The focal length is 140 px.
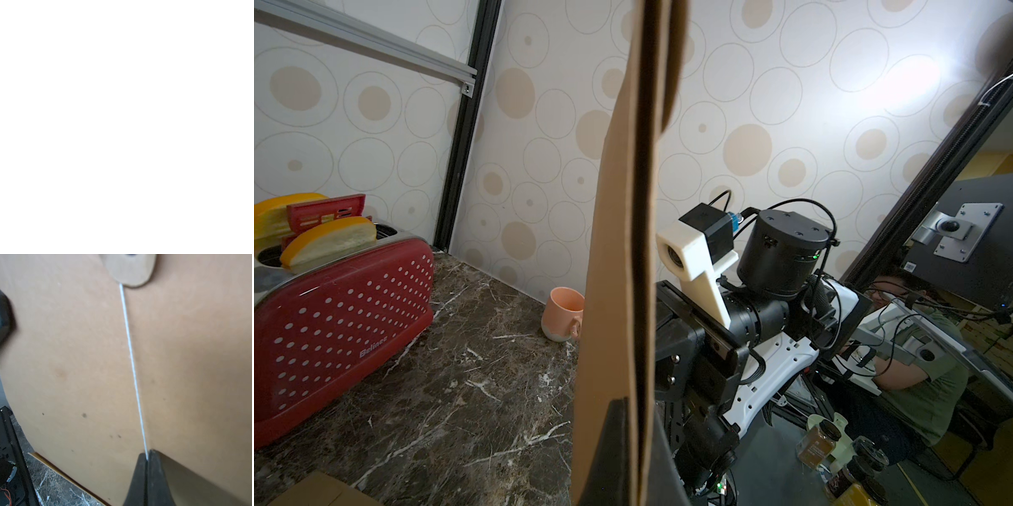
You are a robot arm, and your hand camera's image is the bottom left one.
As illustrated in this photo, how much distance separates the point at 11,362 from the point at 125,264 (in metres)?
0.128

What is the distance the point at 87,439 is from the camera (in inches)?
4.87

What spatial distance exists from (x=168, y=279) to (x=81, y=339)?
0.053 metres

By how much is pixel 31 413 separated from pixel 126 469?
0.112m

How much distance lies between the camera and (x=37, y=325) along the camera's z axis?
0.096 meters

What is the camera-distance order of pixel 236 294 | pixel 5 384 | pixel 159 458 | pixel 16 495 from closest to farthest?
1. pixel 236 294
2. pixel 159 458
3. pixel 5 384
4. pixel 16 495

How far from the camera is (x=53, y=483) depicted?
412 millimetres

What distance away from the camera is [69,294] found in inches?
2.95

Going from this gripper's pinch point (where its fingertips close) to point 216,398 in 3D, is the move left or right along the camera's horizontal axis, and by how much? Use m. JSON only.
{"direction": "right", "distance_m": 0.021}

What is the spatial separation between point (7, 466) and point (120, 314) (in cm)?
54.7

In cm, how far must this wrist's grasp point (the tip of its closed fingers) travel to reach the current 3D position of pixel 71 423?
7.1

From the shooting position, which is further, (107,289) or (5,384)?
(5,384)

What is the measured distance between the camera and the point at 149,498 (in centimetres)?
6.2

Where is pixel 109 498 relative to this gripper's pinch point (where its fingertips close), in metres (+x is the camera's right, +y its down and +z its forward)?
(-0.032, 0.066, 0.060)

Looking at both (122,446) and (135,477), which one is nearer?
(135,477)

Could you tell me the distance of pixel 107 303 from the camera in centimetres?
6.5

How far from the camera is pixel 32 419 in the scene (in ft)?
0.545

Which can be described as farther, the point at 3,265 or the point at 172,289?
the point at 3,265

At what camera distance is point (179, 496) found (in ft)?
0.295

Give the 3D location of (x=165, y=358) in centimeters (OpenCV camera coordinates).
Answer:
(1.8, -0.9, 5.9)

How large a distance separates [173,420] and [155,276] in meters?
0.059

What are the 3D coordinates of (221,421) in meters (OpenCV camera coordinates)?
(0.041, 0.017, 0.055)

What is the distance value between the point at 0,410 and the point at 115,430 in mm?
757

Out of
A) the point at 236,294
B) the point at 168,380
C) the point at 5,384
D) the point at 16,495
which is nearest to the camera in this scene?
the point at 236,294

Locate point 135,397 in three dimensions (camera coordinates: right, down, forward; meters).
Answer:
(0.006, 0.009, 0.077)

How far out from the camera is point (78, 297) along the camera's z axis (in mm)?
73

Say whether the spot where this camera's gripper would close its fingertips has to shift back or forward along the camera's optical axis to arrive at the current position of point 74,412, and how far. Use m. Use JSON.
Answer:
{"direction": "forward", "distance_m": 0.023}
